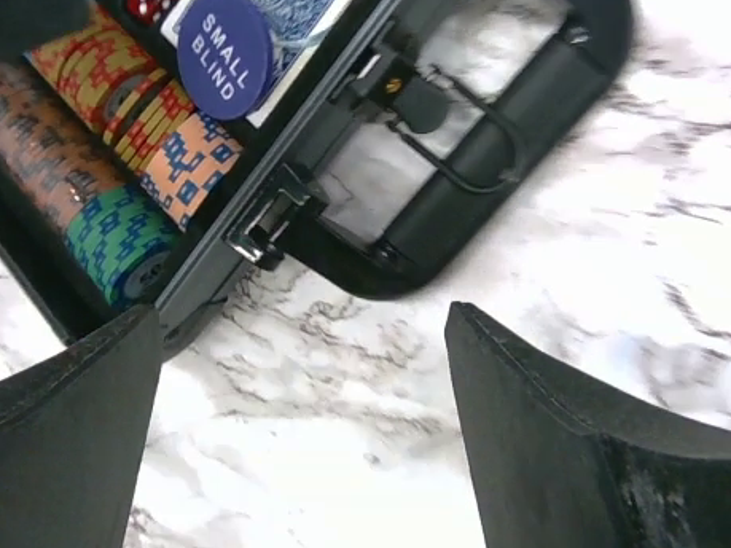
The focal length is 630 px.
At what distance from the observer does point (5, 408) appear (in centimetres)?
8.5

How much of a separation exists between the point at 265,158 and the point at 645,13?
136 millimetres

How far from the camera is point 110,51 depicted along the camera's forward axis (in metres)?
0.240

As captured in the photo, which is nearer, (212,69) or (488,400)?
(488,400)

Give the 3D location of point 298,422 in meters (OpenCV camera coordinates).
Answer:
(-0.029, 0.063, 0.267)

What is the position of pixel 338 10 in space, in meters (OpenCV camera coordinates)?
(-0.010, -0.093, 0.215)

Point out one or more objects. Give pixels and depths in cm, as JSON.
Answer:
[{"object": "case handle", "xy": [500, 156], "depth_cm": 20.9}]

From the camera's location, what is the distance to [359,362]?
0.254m

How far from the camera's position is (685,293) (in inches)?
8.29

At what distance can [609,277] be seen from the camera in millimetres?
219

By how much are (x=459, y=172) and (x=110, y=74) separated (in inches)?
5.56

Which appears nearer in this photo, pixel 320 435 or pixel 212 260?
pixel 212 260

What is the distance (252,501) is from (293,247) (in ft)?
0.412

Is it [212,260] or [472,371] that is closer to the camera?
[472,371]

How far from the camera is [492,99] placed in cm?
22.7

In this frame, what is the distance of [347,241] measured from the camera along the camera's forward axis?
0.221 meters

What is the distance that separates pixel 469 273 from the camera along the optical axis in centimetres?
23.6

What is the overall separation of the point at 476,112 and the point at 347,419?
0.430 ft
